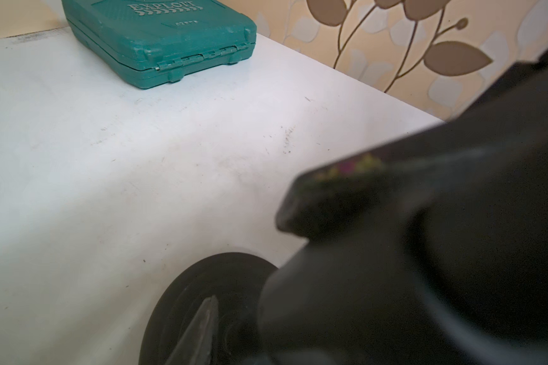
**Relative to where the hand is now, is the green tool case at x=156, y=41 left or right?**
left

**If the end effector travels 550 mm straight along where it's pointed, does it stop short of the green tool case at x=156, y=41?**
no

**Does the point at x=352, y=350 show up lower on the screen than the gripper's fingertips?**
yes

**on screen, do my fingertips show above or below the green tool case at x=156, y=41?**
below

